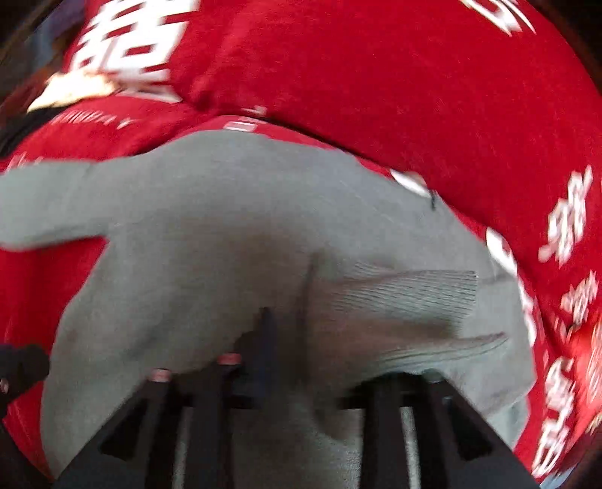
depth from camera for point (x=393, y=444)
[millimeters]
42 millimetres

Range to point (x=120, y=354) (millimeters)?
87 millimetres

camera to point (x=317, y=201) distance pls
[millimeters]
180 millimetres

What depth would a depth sensor at the camera report for point (x=327, y=245) (millimeters)?
158 millimetres

quick q: point (x=213, y=135) farther from cam than point (x=234, y=271)?
yes

Please report the distance between the lens and point (x=196, y=258). [millimeters]
121 millimetres

